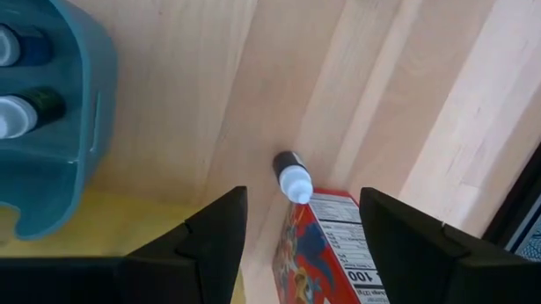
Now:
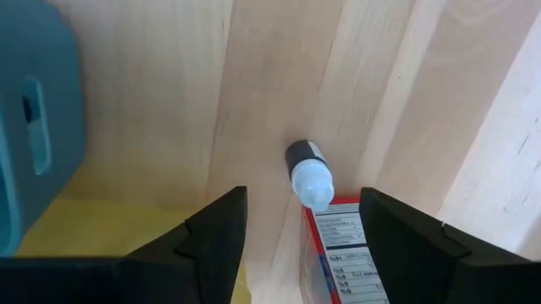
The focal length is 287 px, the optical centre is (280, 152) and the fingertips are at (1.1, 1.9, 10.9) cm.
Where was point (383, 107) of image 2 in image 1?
[352, 129]
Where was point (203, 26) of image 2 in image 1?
[220, 54]
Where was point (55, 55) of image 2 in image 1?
[107, 67]
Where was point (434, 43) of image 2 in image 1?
[390, 85]
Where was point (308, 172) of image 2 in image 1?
[293, 175]
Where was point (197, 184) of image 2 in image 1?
[197, 181]
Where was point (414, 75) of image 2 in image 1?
[375, 106]
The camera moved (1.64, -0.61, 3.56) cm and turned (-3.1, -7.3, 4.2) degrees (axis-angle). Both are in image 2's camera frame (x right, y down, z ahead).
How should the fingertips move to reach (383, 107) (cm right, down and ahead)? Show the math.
In image 1: (352, 129)
Lens distortion: small
Corrected for the turn = (352, 129) rotated by (3.1, 7.3, -4.2) degrees = (390, 105)
Disparity in x = 390 - 383 = 7 px, too small to triangulate
Depth ~ 14.6 cm
Right of the camera = (x - centre x) * depth / focal length = (383 - 280) * 14.6 / 287 = 5.2 cm
Down from the camera = (y - centre y) * depth / focal length = (107 - 152) * 14.6 / 287 = -2.3 cm
Offset = (right, down, depth) - fingertips = (5.2, -2.3, 14.6) - (1.1, 1.9, 10.9) = (4.1, -4.2, 3.7) cm
Would closing now pinch that exact spot? no
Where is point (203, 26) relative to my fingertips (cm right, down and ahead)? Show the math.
In image 1: (220, 54)
Lens distortion: small
Corrected for the turn = (220, 54) rotated by (3.1, 7.3, -4.2) degrees = (249, 42)
Disparity in x = 249 - 203 = 46 px
Pixels from centre = 249 - 280 = -31 px
Depth = (focal length * move right - pixels from centre * move ahead) / disparity = (287 * 1.64 - (-31) * 3.56) / 46 = (470.68 - (-110.36)) / 46 = 581.04 / 46 = 12.6 cm
Right of the camera = (x - centre x) * depth / focal length = (203 - 280) * 12.6 / 287 = -3.4 cm
Down from the camera = (y - centre y) * depth / focal length = (26 - 152) * 12.6 / 287 = -5.5 cm
Offset = (right, down, depth) - fingertips = (-3.4, -5.5, 12.6) - (1.1, 1.9, 10.9) = (-4.5, -7.4, 1.7) cm
Would closing now pinch that exact spot? no
